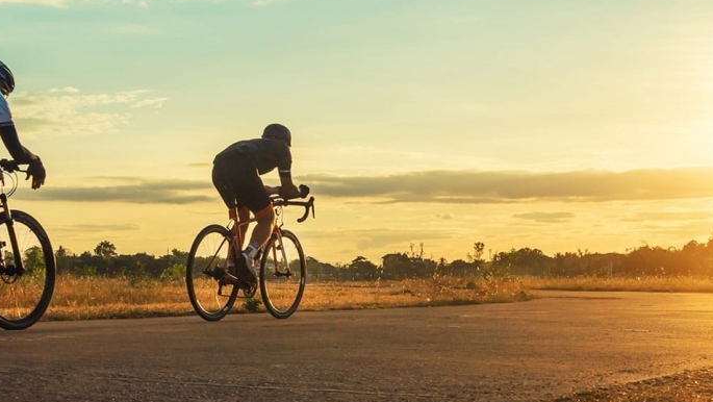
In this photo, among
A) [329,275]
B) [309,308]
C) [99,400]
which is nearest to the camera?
[99,400]

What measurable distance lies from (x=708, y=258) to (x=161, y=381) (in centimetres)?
6138

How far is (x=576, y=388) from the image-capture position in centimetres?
578

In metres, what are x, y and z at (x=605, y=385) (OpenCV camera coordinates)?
(1.43, 1.06, 5.93)

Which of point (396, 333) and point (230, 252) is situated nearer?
point (396, 333)

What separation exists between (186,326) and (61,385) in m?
3.94

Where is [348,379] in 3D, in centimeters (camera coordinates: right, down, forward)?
(-5, 102, 591)

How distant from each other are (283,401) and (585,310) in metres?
9.06

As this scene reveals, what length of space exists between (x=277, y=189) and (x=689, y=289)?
2295cm

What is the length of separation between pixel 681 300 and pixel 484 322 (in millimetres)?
9970

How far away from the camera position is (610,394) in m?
5.53

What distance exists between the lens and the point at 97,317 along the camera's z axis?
10755mm

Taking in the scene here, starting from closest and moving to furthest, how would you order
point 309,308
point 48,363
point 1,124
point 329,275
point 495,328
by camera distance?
point 48,363 < point 1,124 < point 495,328 < point 309,308 < point 329,275

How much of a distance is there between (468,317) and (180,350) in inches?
186

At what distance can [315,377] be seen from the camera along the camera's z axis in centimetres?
595

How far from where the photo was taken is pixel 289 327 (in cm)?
925

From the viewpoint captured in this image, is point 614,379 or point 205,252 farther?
point 205,252

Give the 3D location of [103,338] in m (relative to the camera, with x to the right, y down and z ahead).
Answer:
(-1.90, 1.04, 7.74)

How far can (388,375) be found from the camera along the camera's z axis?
6.11 metres

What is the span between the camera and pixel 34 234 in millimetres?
9039

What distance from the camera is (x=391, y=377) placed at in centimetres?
603

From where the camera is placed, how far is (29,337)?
25.5ft

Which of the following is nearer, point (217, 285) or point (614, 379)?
point (614, 379)
